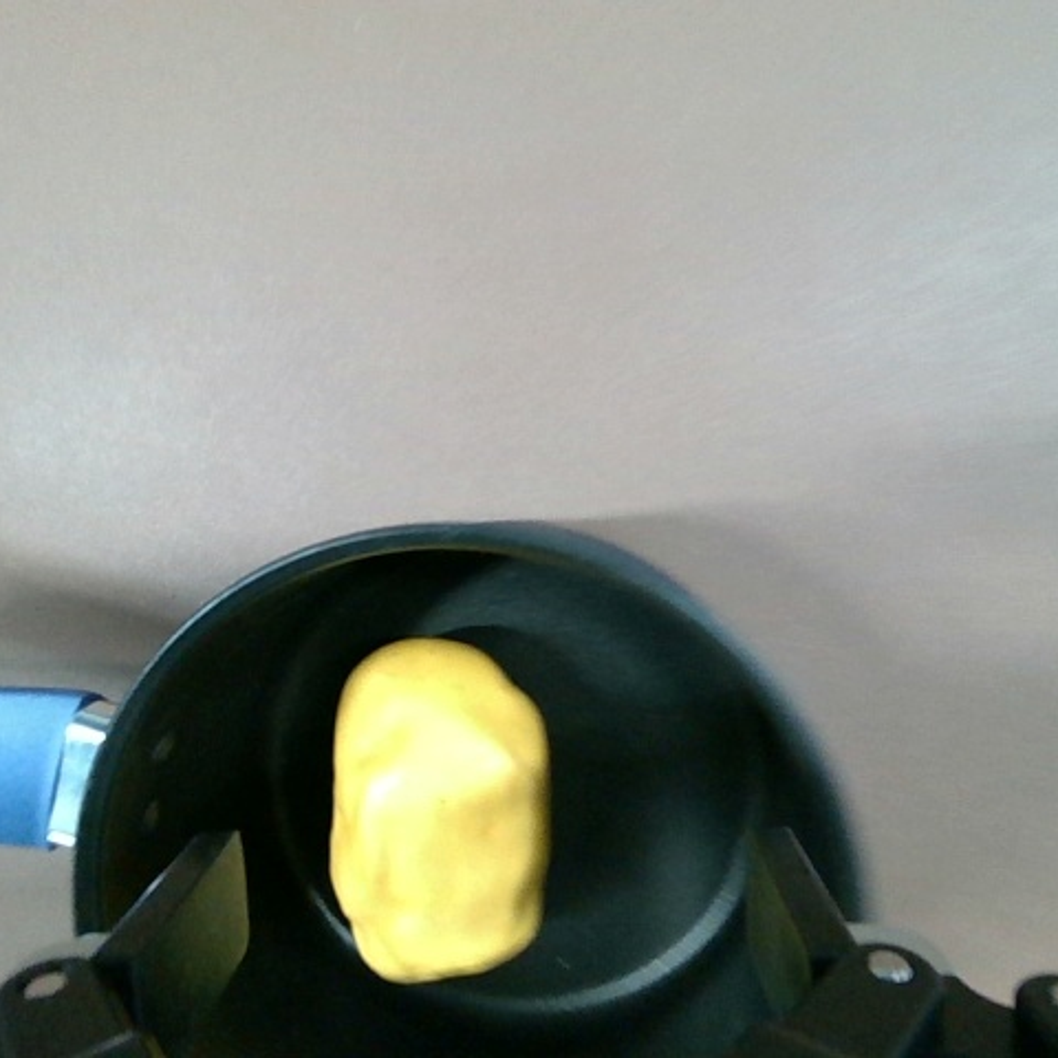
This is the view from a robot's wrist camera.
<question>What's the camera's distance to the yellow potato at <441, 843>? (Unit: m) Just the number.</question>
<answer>0.190</answer>
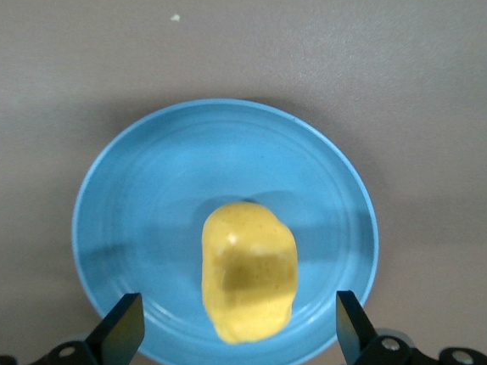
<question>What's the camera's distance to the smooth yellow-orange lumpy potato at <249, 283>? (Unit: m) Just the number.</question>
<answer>0.190</answer>
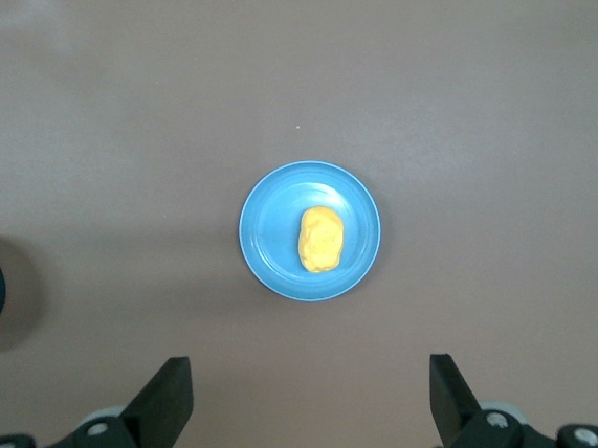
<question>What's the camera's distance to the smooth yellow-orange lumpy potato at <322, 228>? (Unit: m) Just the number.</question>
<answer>0.545</answer>
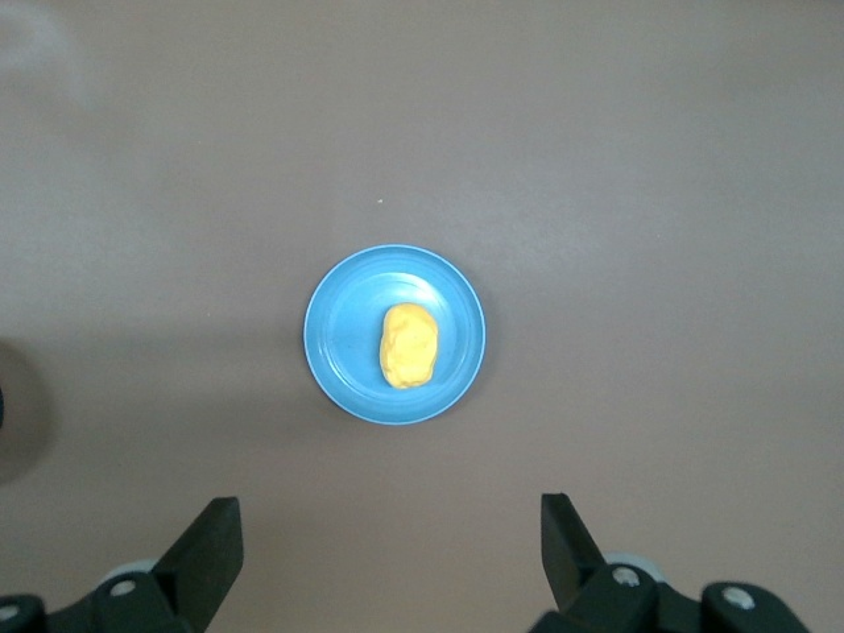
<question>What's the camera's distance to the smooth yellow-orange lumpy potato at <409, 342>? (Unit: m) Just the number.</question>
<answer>0.532</answer>
